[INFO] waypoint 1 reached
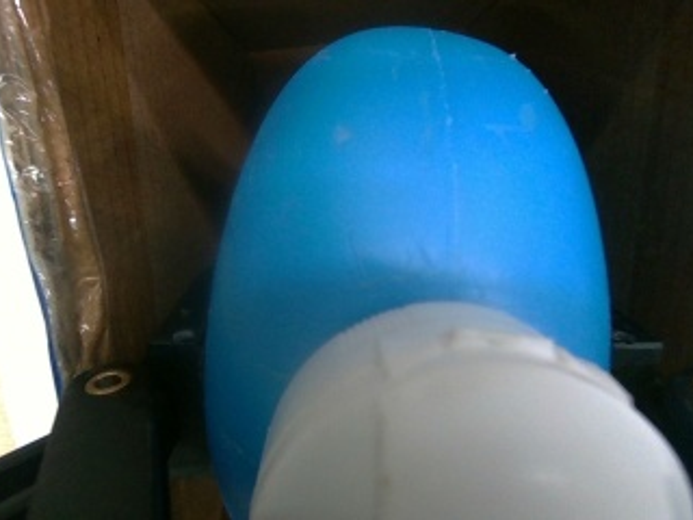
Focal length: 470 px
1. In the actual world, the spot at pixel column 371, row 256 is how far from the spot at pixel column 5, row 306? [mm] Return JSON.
{"estimate_mm": 248}
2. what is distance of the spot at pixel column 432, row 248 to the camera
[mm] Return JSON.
{"estimate_mm": 74}
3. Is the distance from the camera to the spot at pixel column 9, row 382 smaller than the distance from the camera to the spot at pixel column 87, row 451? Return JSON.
{"estimate": false}
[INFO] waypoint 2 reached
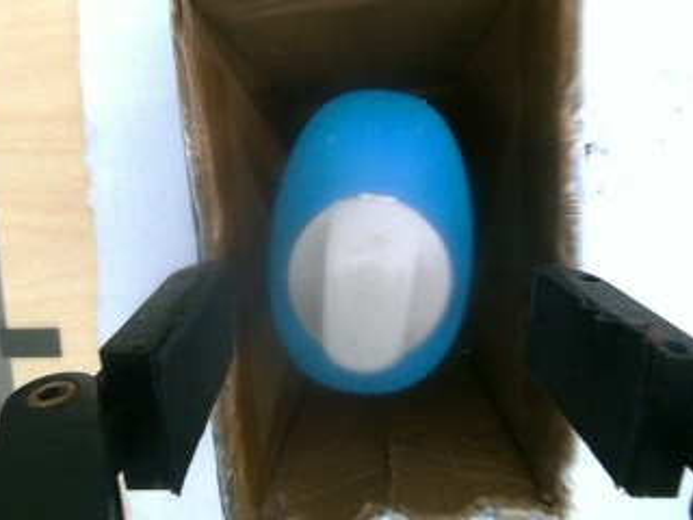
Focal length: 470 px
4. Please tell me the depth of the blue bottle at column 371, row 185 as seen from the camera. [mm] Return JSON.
{"estimate_mm": 111}
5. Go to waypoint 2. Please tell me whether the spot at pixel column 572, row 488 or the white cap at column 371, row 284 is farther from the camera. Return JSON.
{"estimate": "spot at pixel column 572, row 488"}
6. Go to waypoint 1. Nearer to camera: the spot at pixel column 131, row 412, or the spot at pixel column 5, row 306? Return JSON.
{"estimate": "spot at pixel column 131, row 412"}
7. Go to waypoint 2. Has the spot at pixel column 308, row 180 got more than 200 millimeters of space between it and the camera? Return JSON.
{"estimate": false}
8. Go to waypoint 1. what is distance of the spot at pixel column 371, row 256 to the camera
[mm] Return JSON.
{"estimate_mm": 73}
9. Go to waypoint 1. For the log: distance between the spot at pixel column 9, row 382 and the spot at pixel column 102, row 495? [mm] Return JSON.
{"estimate_mm": 245}
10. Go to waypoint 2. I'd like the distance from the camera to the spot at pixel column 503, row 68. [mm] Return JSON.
{"estimate_mm": 152}
